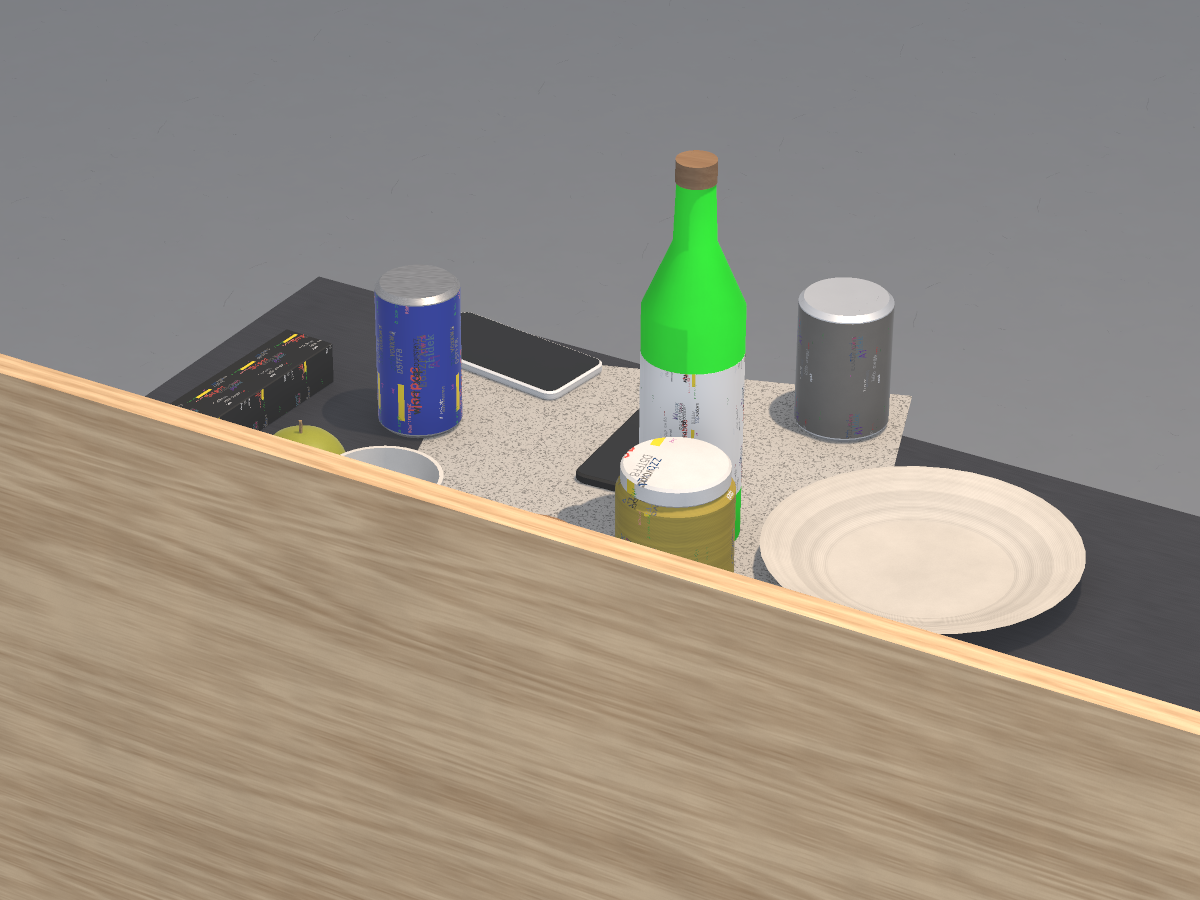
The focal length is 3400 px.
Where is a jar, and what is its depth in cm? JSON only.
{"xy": [678, 500], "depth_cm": 237.3}
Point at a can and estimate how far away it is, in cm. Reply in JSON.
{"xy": [843, 359], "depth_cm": 260.2}
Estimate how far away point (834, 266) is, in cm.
436.8
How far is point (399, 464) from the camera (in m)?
2.45
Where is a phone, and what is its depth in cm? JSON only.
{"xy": [522, 358], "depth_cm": 274.2}
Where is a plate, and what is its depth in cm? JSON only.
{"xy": [925, 547], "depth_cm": 249.6}
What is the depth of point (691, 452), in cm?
241.6
